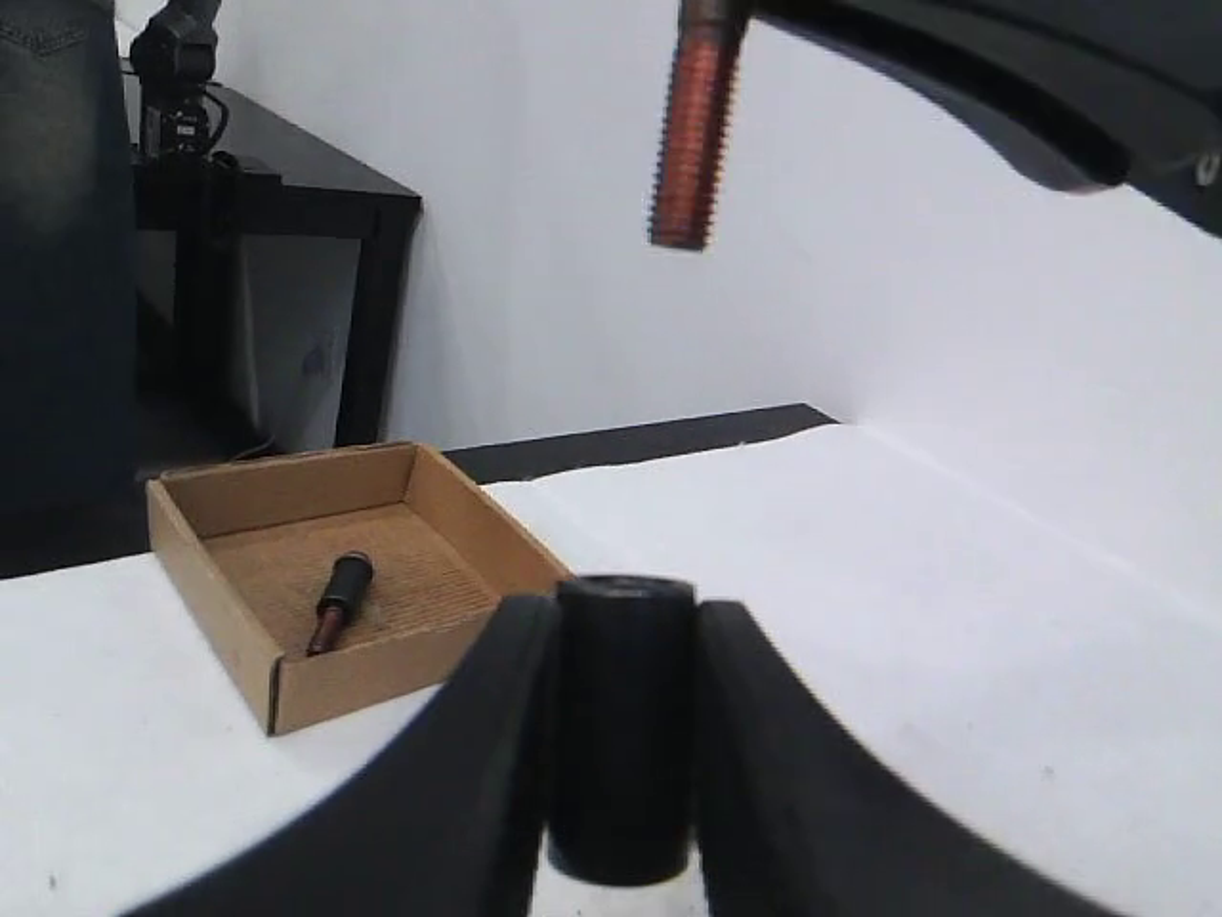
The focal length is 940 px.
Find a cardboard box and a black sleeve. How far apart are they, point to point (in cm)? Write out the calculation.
Cardboard box: at (384, 660), depth ≈ 40.7 cm
Black sleeve: at (621, 767), depth ≈ 10.6 cm
Difference across the image ≈ 11.8 cm
Depth difference = 40.7 − 10.6 = 30.1 cm
Distance = √(difference across the image² + depth difference²) = √(11.8² + 30.1²) = 32.3 cm
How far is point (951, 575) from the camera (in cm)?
65.0
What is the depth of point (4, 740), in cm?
35.7
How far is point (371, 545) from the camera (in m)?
0.525
